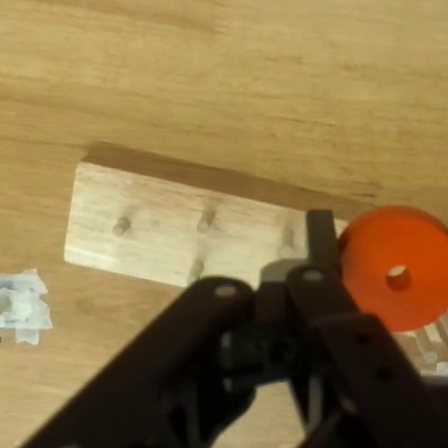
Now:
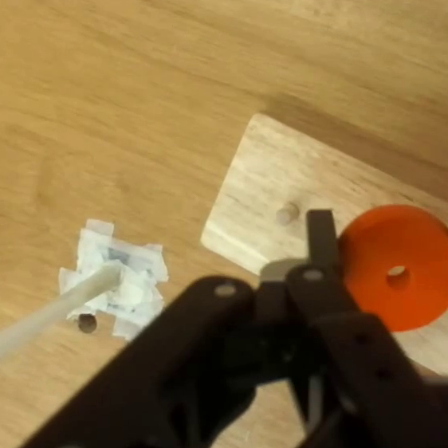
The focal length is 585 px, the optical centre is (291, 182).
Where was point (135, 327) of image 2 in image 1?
[35, 331]
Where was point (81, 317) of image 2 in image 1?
out of view
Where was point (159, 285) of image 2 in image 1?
[42, 297]
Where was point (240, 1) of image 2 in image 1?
[45, 81]
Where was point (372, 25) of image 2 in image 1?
[146, 83]
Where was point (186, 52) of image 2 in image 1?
[13, 125]
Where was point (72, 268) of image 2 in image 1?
out of view
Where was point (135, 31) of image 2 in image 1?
out of view
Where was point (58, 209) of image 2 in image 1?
out of view
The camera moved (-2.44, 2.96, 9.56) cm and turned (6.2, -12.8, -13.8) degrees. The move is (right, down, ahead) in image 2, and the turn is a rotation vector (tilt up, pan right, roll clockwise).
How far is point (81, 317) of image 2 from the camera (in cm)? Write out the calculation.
Same point in image 1: out of view, so can't triangulate
Estimated depth ≈ 24.7 cm
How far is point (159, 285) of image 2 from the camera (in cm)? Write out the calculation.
Same point in image 1: (42, 297)
Lens distortion: small
Without the rotation = (42, 297) rotated by (-6.2, 12.8, 13.8) degrees = (155, 308)
Disparity in y = 308 − 285 = 23 px
Pixels from centre = 308 − 182 = 126 px
Depth = (focal length × move down − pixels from centre × move ahead) ÷ disparity = (585 × 2.96 − 126 × 9.56) ÷ 23 = (1731.6 − 1204.56) ÷ 23 = 527.04 ÷ 23 = 22.9 cm
